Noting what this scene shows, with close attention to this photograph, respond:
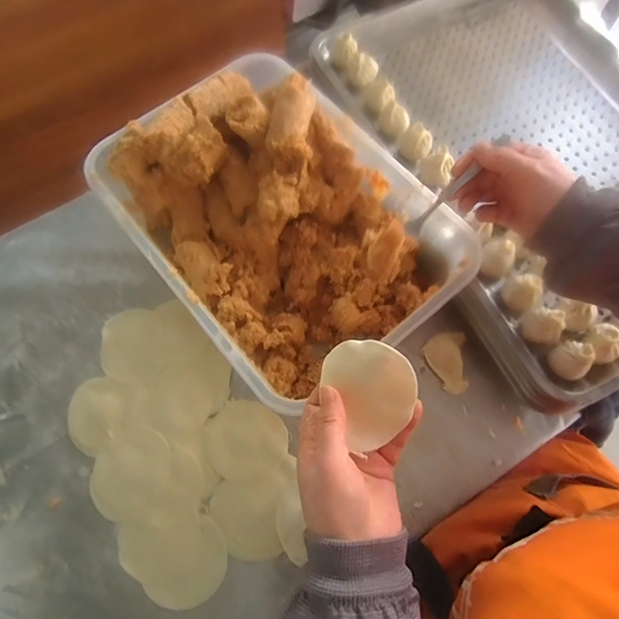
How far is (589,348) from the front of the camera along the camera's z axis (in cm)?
41.8

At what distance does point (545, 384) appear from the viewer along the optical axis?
0.43m

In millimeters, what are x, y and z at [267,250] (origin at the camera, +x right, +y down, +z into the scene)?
(-50, -70, 507)

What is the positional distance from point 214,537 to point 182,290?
0.868 feet

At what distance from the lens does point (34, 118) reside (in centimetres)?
89.7

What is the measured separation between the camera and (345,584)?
0.25 meters

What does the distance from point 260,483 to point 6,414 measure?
310mm

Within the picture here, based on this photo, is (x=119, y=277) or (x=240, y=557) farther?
(x=119, y=277)

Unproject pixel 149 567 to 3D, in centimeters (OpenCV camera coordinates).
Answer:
(-16.6, 26.8, 44.2)

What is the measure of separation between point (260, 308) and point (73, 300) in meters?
0.25

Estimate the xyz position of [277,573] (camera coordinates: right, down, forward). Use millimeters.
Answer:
(-34, 275, 444)

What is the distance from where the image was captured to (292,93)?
46.2 cm

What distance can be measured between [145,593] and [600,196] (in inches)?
21.93

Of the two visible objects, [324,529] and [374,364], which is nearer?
[324,529]

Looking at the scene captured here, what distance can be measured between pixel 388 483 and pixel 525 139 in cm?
50.4

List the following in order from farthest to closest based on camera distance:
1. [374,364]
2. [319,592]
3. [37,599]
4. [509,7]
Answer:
[509,7] → [37,599] → [374,364] → [319,592]

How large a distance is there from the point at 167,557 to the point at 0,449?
231 mm

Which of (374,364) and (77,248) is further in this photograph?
(77,248)

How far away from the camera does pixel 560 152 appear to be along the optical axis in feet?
1.87

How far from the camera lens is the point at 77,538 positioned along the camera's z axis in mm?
456

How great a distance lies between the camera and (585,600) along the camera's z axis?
21.5 cm

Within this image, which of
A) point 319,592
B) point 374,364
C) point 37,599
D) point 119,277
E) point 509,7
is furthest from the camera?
point 509,7

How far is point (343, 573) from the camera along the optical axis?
0.843ft
